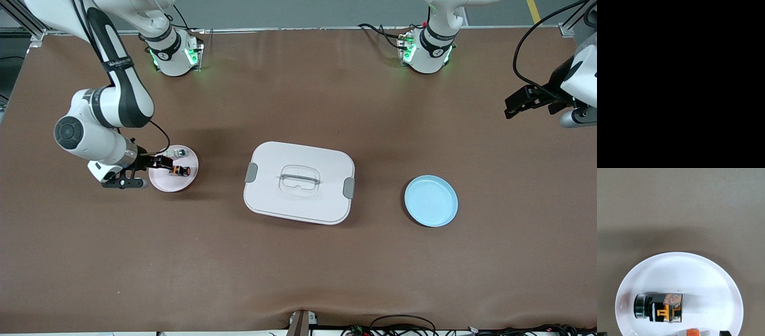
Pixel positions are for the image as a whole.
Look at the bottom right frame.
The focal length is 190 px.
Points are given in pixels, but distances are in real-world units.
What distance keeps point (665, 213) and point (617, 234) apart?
0.246 ft

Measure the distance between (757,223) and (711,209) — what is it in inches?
2.50

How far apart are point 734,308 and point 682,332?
0.286ft

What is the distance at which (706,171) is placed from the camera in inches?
9.77

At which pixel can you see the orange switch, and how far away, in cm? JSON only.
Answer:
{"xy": [660, 306], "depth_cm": 24.7}

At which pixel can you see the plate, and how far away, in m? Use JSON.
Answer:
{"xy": [714, 279], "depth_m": 0.268}

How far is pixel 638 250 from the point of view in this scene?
272 mm

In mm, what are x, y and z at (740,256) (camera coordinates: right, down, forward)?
(83, 6, 266)

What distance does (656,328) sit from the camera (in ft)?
0.948

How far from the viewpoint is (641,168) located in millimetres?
252

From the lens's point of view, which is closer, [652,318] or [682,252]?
[652,318]

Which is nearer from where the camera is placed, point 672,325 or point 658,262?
point 658,262

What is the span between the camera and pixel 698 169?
0.248 meters

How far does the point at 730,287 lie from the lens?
26.4cm

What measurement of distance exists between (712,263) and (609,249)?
0.149m

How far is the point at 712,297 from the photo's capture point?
10.81 inches

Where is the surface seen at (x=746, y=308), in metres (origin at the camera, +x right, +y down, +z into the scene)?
(0.098, 0.084, 0.280)

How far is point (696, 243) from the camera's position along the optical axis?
0.266 m
